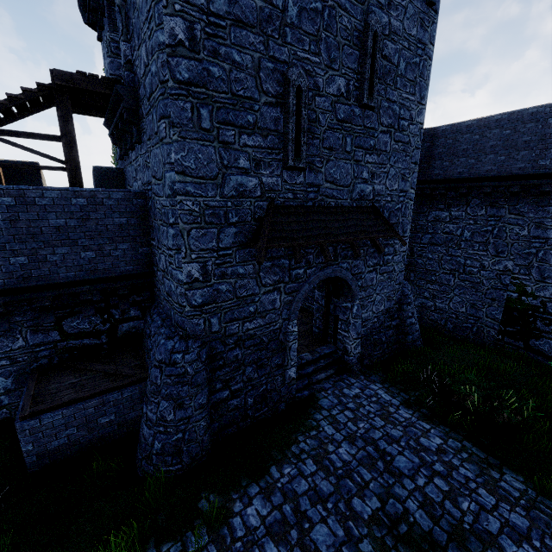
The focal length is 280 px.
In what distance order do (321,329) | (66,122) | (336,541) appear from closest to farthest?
(336,541)
(66,122)
(321,329)

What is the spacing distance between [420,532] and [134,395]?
753 centimetres

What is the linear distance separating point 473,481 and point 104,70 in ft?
63.8

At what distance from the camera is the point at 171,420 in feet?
21.9

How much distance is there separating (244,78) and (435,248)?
43.9 ft

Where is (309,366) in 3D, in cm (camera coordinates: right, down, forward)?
(128, 347, 1063)

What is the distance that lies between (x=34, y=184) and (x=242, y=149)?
880 cm

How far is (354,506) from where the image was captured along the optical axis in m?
6.04

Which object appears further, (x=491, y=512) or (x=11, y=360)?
(x=11, y=360)

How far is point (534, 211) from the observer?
11.7 meters

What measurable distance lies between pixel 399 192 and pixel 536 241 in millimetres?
6616

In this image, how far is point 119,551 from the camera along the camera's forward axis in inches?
199

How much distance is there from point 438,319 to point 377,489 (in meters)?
11.8

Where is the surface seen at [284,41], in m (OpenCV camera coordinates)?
(0.20, -5.76, 6.79)

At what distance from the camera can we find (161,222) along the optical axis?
732cm

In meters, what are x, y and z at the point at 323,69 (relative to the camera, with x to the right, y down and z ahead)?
(1.32, -5.69, 7.60)

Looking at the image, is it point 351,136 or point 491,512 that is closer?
point 491,512

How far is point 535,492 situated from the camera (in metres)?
6.34

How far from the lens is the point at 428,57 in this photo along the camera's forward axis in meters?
9.98

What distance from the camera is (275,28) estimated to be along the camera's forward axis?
6.59 m

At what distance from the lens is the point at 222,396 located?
7602 mm

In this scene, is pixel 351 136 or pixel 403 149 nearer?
pixel 351 136

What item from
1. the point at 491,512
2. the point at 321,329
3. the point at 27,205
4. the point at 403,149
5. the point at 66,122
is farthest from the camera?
the point at 321,329
